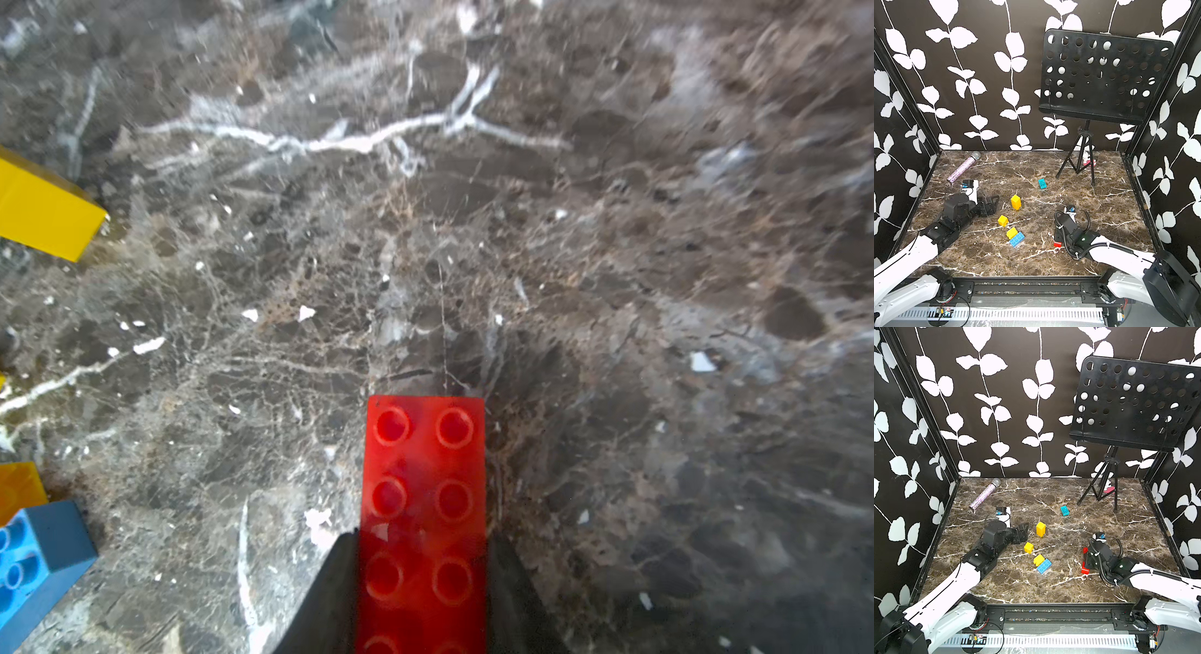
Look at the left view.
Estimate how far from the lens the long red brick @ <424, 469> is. The camera depth at the long red brick @ <424, 469> is 9.0 centimeters.
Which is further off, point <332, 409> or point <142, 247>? Of point <332, 409> and point <142, 247>, the more remote from the camera is point <142, 247>.
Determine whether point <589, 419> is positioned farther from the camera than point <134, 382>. no
